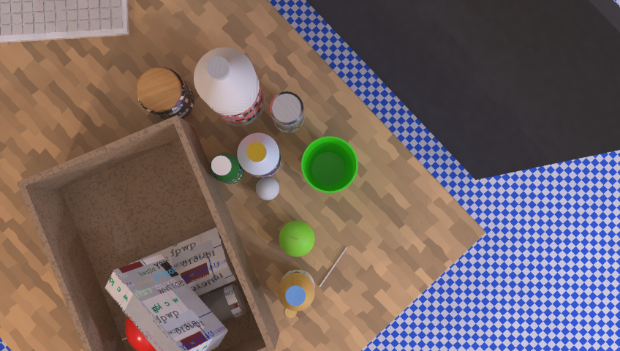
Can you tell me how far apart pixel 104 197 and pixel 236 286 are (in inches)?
10.76

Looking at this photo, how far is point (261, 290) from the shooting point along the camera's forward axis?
131.5cm

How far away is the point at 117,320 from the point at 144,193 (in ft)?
0.723

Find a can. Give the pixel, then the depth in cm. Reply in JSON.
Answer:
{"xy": [287, 112], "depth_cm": 121.0}

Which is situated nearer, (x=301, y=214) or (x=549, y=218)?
(x=301, y=214)

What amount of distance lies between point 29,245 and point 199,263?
31.1 centimetres

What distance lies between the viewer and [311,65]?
1.349m

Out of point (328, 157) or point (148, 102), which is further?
point (328, 157)

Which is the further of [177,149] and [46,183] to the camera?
[177,149]

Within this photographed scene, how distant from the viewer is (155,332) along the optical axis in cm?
113.3

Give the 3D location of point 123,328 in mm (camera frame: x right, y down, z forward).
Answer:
(-316, 260, 1324)

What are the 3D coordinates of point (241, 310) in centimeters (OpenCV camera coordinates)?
(-11.2, 22.1, 128.0)

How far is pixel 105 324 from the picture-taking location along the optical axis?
1271 millimetres

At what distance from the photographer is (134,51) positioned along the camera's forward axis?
1.351m

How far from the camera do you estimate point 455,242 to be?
1.333m

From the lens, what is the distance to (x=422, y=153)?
2135mm

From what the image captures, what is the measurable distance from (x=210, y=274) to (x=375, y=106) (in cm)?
102.3

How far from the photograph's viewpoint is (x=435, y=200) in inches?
52.62
